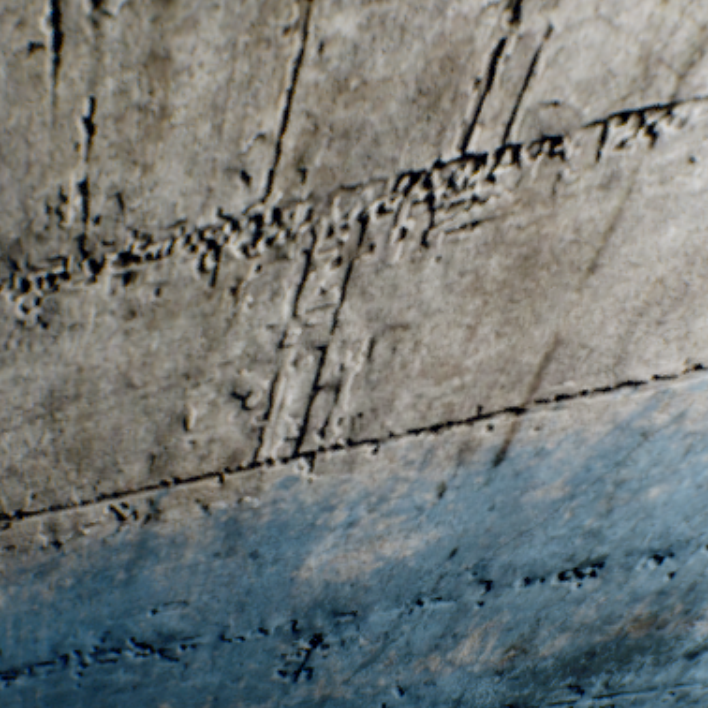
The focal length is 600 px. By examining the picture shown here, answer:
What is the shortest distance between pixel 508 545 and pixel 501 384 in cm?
24

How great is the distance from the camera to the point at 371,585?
830 mm

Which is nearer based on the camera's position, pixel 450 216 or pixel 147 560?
pixel 450 216

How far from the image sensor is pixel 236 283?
2.26 feet

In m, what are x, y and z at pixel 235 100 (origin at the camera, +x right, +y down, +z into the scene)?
(-0.10, -0.23, 0.61)

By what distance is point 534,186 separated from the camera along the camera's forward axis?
594 millimetres

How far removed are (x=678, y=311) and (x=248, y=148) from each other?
1.56ft

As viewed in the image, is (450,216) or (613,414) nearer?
(450,216)

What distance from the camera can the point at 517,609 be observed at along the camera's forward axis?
81 cm

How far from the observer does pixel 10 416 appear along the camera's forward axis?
80 cm

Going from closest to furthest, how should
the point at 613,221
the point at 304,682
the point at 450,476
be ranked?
the point at 613,221, the point at 450,476, the point at 304,682

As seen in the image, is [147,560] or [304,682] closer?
[147,560]

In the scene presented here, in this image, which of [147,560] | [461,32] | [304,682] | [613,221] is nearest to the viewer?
[461,32]

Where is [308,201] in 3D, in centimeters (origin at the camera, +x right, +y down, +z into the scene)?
(-4, -15, 64)

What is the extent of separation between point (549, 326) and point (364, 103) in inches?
11.5

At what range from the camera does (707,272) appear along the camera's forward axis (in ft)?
1.94

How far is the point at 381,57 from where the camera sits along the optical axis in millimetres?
575

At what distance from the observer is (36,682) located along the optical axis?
1.01 meters

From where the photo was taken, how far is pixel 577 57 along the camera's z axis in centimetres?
55

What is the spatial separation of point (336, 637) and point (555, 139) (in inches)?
29.0

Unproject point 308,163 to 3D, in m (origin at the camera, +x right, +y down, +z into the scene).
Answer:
(-0.04, -0.18, 0.63)

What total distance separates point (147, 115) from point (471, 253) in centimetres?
34

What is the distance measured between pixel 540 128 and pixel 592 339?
0.75 feet
